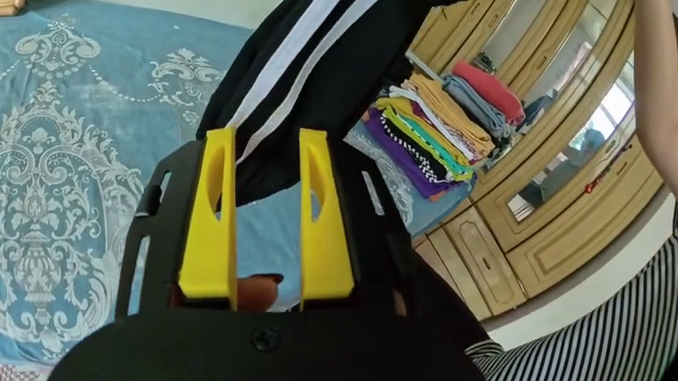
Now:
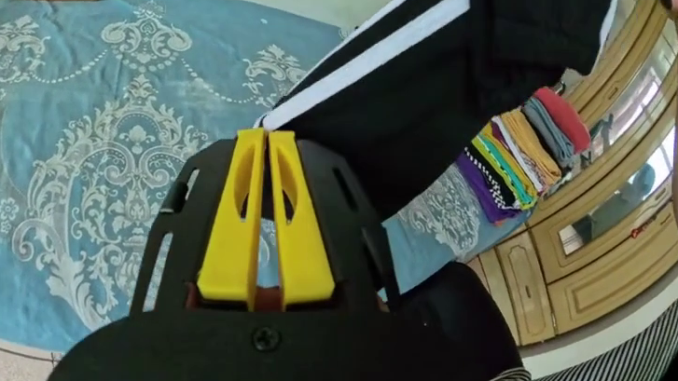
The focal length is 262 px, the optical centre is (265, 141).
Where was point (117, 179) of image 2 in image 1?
[17, 178]
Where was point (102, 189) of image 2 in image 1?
[3, 188]
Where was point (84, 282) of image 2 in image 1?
out of view
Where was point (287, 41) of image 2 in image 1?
[198, 44]
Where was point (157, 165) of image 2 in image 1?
[55, 163]
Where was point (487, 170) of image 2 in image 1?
[412, 147]
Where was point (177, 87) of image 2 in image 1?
[81, 90]
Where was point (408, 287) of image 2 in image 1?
hidden
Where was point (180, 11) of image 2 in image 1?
[92, 22]
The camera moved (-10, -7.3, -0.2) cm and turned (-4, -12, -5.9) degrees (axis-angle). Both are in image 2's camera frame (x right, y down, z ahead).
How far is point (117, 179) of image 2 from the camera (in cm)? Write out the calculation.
In image 1: (17, 178)
Lens distortion: too large to triangulate
Estimated depth ≈ 44.1 cm
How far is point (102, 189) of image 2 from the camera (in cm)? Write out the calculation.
In image 1: (3, 188)
Lens distortion: too large to triangulate
Estimated depth ≈ 41.8 cm
